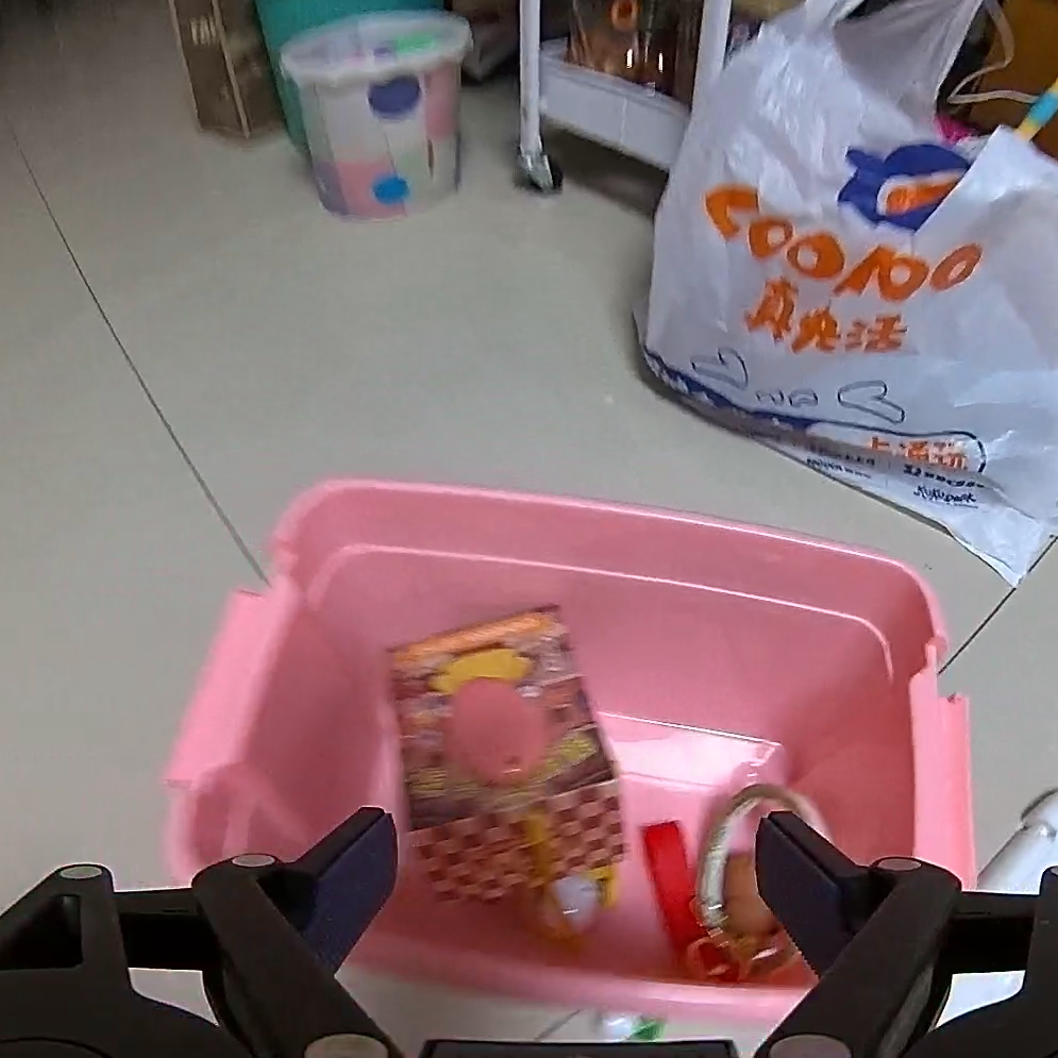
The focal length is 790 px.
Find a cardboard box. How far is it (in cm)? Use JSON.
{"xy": [546, 821], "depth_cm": 29.7}
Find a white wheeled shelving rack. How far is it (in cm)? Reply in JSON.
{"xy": [623, 116], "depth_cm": 60.6}
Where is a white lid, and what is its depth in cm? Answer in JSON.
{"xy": [363, 49], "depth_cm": 64.4}
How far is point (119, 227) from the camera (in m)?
0.732
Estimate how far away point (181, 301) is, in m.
0.644
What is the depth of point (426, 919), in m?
0.363
